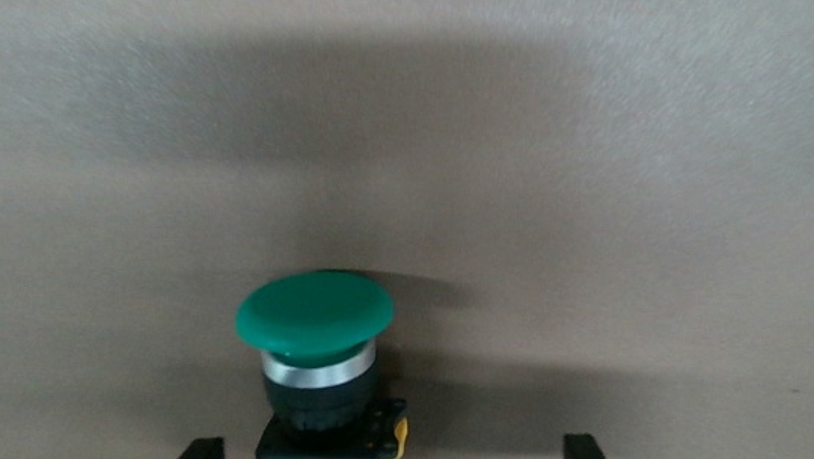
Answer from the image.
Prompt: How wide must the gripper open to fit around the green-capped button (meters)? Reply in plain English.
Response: 0.036 m wide.

